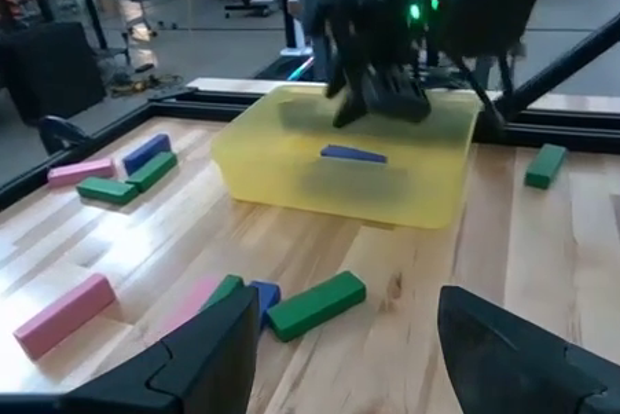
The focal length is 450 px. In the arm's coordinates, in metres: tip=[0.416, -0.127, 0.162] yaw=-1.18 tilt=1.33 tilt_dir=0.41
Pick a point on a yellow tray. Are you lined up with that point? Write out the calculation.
Yellow tray: pixel (344, 172)
Where the gripper would land if lowered vertically: below the image
Gap right in the image ≈ 0.010 m
Gap up in the image ≈ 0.289 m
Image right, in the arm's axes = (cos(yaw), sin(yaw)) = (cos(-1.18), sin(-1.18)) = (0.381, -0.925)
Image up, in the arm's axes = (-sin(yaw), cos(yaw)) = (0.925, 0.381)
Move = gap right * image right + gap up * image up = 0.010 * (0.381, -0.925) + 0.289 * (0.925, 0.381) = (0.271, 0.101) m
Goal = tip + move = (0.416, -0.127) + (0.271, 0.101) = (0.687, -0.026) m
Length of the move = sqrt(0.271^2 + 0.101^2) = 0.289 m
Lined up (within 0.02 m)? 0.289 >= 0.02, so no
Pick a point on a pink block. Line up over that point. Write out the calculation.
Pink block: pixel (63, 314)
Where the gripper would land if lowered vertically: below the image
Gap right in the image ≈ -0.212 m
Gap up in the image ≈ 0.164 m
Image right, in the arm's axes = (cos(yaw), sin(yaw)) = (cos(-1.18), sin(-1.18)) = (0.381, -0.925)
Image up, in the arm's axes = (-sin(yaw), cos(yaw)) = (0.925, 0.381)
Move = gap right * image right + gap up * image up = -0.212 * (0.381, -0.925) + 0.164 * (0.925, 0.381) = (0.071, 0.259) m
Goal = tip + move = (0.416, -0.127) + (0.071, 0.259) = (0.487, 0.132) m
Length of the move = sqrt(0.071^2 + 0.259^2) = 0.269 m
Lined up before moving (within 0.02 m)? 0.269 >= 0.02, so no
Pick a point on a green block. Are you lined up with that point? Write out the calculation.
Green block: pixel (314, 306)
Where the gripper would land if lowered vertically: below the image
Gap right in the image ≈ -0.021 m
Gap up in the image ≈ 0.163 m
Image right, in the arm's axes = (cos(yaw), sin(yaw)) = (cos(-1.18), sin(-1.18)) = (0.381, -0.925)
Image up, in the arm's axes = (-sin(yaw), cos(yaw)) = (0.925, 0.381)
Move = gap right * image right + gap up * image up = -0.021 * (0.381, -0.925) + 0.163 * (0.925, 0.381) = (0.143, 0.082) m
Goal = tip + move = (0.416, -0.127) + (0.143, 0.082) = (0.559, -0.045) m
Length of the move = sqrt(0.143^2 + 0.082^2) = 0.165 m
Lined up (within 0.02 m)? 0.165 >= 0.02, so no
